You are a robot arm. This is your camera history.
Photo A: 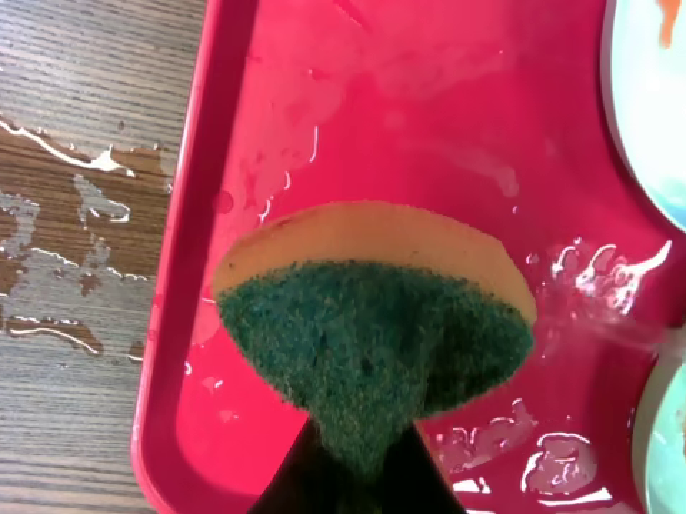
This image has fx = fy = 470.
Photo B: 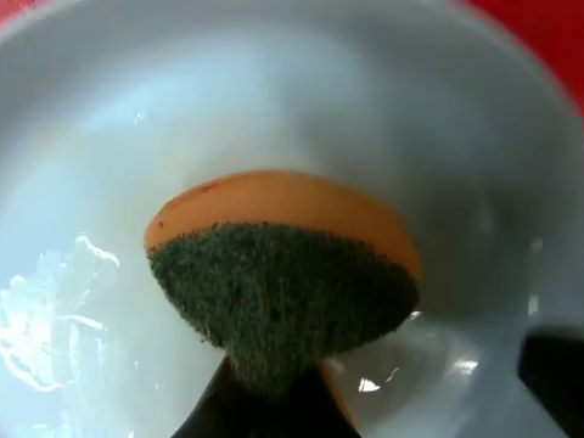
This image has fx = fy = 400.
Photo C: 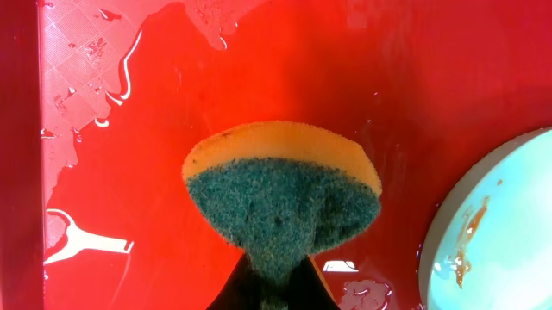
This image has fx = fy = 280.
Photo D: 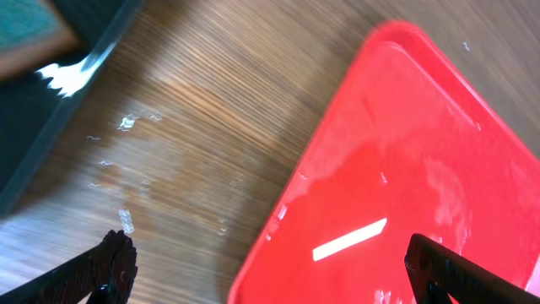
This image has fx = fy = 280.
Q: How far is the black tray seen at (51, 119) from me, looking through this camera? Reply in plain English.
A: 158 millimeters from the camera.
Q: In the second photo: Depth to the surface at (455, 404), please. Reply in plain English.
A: 127 millimeters from the camera.
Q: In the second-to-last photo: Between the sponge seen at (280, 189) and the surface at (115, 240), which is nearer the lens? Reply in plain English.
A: The sponge seen at (280, 189) is the nearer one.
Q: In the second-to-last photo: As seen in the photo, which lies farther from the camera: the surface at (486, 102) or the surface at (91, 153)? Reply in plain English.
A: The surface at (486, 102).
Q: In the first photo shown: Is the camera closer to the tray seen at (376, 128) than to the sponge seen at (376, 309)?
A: nope
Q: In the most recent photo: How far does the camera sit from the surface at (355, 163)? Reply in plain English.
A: The camera is 241 millimeters from the surface at (355, 163).
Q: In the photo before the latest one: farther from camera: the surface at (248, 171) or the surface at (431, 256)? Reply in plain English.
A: The farther one is the surface at (431, 256).
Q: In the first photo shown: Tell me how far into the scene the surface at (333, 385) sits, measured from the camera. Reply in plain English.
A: It's roughly 75 millimeters from the lens.
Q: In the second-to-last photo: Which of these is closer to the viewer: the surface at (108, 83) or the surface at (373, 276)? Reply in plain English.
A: Pretty sure it's the surface at (108, 83).
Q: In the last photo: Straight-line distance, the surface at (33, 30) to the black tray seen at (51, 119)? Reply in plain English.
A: About 51 millimeters apart.
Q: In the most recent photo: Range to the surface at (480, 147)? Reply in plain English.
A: The camera is 303 millimeters from the surface at (480, 147).
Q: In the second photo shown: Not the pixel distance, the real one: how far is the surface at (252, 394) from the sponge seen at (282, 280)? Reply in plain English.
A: About 22 millimeters apart.
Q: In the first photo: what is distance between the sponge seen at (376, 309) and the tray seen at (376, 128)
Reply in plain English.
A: Approximately 123 millimeters.
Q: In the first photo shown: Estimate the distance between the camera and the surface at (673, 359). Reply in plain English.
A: The camera is 216 millimeters from the surface at (673, 359).
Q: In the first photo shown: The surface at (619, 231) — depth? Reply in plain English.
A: Roughly 203 millimeters.
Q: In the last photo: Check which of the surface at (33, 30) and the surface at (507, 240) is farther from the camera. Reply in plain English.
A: The surface at (507, 240), I'd say.
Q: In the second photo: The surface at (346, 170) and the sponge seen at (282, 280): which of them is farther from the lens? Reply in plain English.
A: The surface at (346, 170) is more distant.
